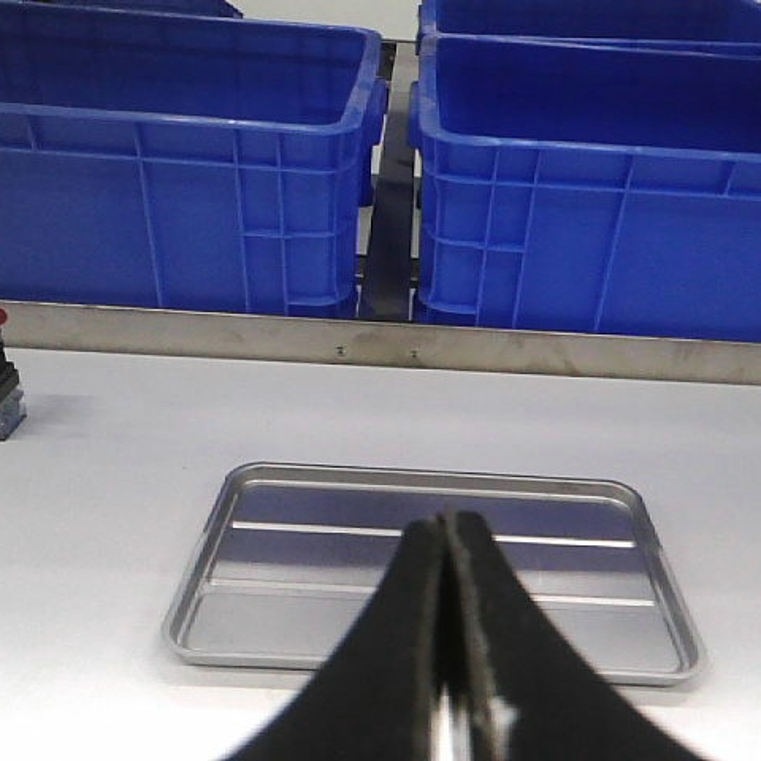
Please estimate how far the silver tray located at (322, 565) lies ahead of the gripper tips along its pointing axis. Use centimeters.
23.3
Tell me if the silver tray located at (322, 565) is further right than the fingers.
Nope
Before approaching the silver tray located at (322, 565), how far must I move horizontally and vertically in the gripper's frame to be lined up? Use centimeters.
5.9 left / 16.1 down
